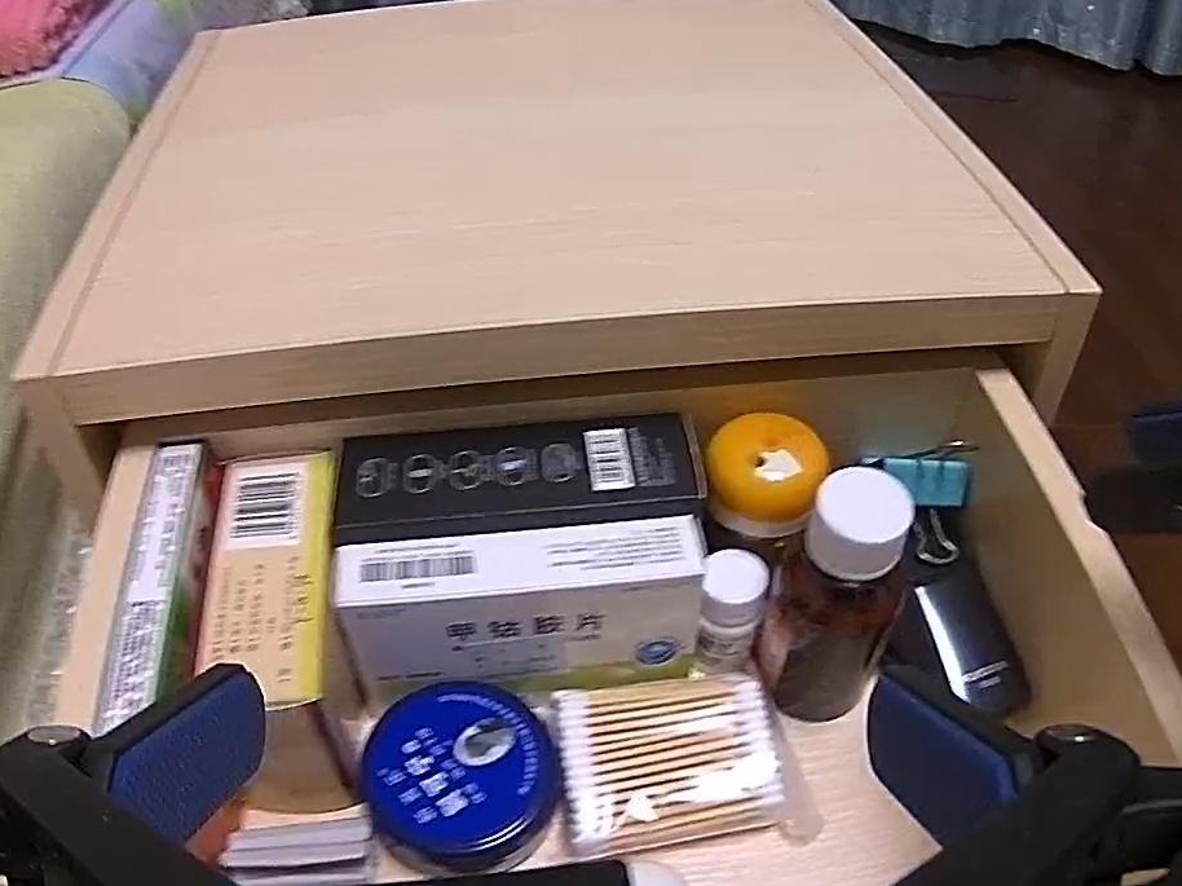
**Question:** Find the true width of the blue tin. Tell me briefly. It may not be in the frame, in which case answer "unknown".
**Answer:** About 6.4 centimeters, judging by the image.

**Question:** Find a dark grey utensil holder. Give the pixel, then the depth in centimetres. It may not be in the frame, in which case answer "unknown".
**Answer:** unknown

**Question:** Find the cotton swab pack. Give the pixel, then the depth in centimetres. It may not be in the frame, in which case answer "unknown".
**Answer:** (671, 762), 30.4 centimeters

